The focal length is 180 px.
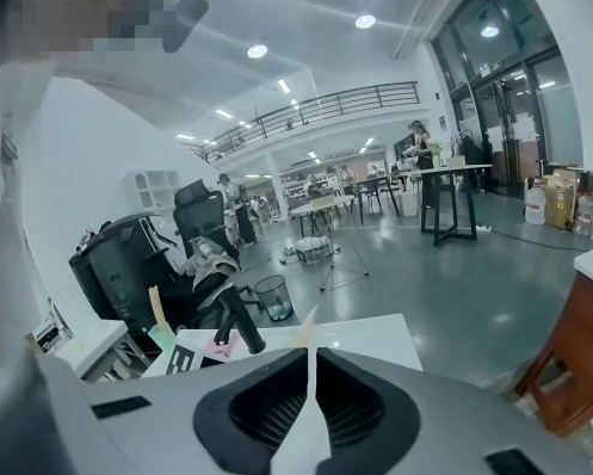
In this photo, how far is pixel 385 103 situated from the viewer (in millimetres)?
4524

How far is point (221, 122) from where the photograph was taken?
5675 mm

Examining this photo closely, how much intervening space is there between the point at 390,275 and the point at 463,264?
2.096ft

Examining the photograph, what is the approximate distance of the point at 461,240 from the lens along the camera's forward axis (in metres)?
1.45

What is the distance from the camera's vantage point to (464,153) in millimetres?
3033

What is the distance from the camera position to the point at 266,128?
222.28 inches

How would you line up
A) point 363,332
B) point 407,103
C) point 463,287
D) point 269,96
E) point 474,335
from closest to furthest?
point 363,332
point 474,335
point 463,287
point 407,103
point 269,96

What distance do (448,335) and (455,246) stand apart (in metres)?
1.16

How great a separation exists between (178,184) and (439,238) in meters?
4.00

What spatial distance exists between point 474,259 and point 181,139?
806.3 centimetres

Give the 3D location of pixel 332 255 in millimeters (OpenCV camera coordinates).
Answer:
(411, 210, 2033)

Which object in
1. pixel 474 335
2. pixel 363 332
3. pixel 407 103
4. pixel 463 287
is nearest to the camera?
pixel 363 332

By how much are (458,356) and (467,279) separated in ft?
2.23

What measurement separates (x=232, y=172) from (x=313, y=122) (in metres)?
3.11

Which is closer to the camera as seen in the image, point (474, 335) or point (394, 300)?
point (474, 335)

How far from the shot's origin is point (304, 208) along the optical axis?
4.428 feet

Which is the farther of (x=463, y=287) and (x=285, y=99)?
(x=285, y=99)

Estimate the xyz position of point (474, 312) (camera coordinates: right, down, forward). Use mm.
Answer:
(1015, 404, 691)

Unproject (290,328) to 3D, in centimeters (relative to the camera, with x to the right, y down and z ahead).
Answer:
(-1.9, 23.3, 42.6)

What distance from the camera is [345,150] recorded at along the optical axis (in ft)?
18.42

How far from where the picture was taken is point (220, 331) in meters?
0.30

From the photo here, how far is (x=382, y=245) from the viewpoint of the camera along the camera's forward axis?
75.55 inches

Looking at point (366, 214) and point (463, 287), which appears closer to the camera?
point (463, 287)
